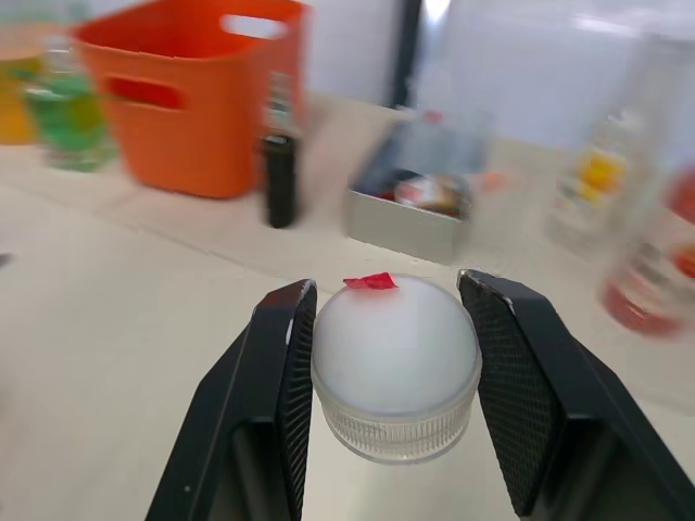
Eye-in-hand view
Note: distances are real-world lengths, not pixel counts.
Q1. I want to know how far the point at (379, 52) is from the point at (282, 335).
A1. roughly 80.2 cm

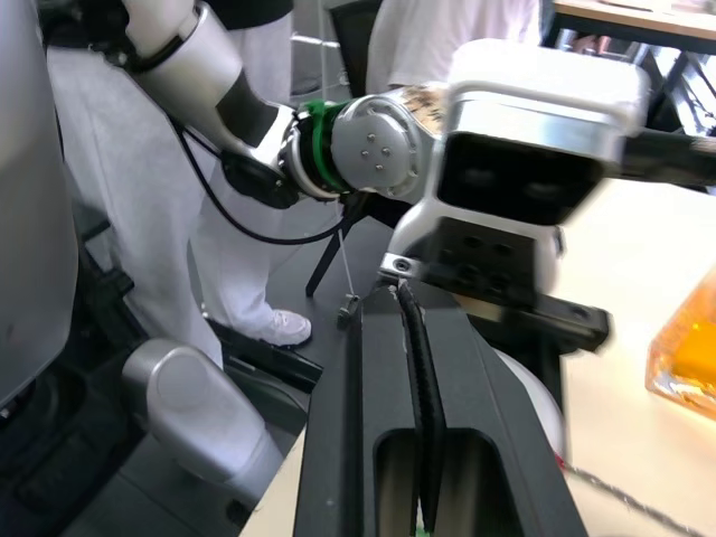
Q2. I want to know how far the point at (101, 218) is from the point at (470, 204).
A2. roughly 63.5 cm

